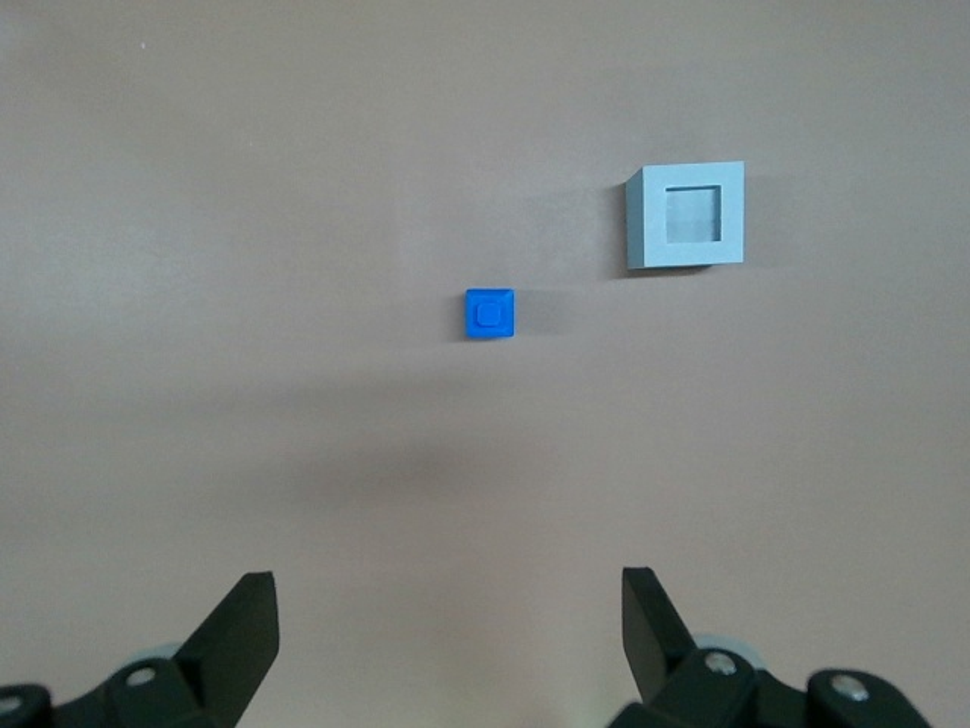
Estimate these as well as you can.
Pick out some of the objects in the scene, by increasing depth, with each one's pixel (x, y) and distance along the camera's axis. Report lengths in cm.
1. light blue square box: [682, 214]; 53.5 cm
2. small blue block: [488, 311]; 55.1 cm

